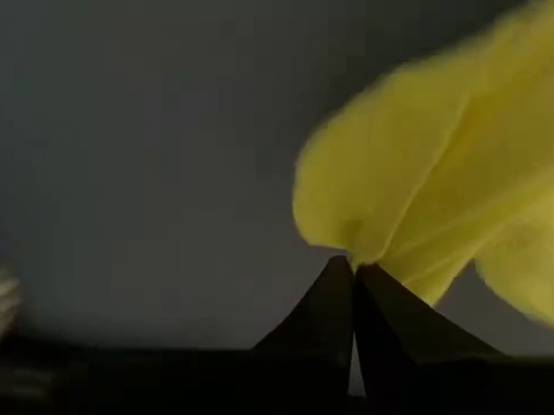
* **true distance pixel (241, 285) to pixel (202, 342):** 5 centimetres
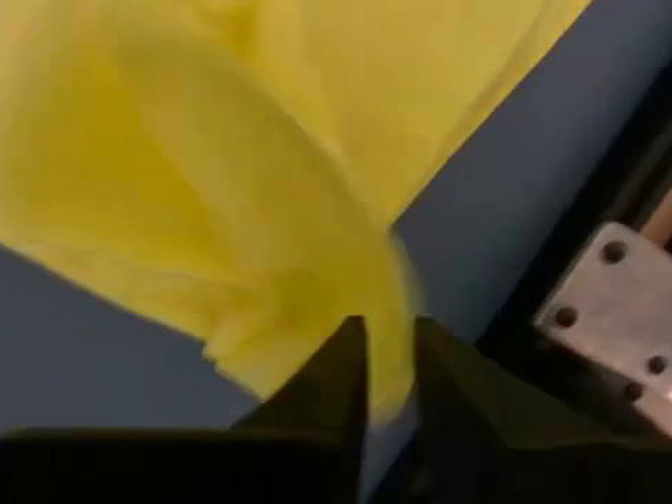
* **true distance pixel (230, 109) to pixel (49, 300):** 11 centimetres
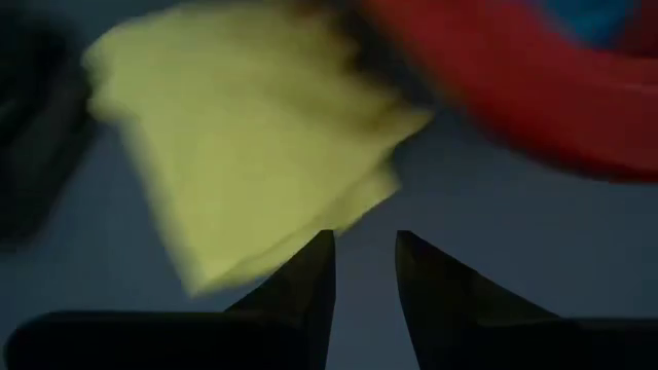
* **true distance pixel (338, 207) to pixel (222, 272):** 10 centimetres
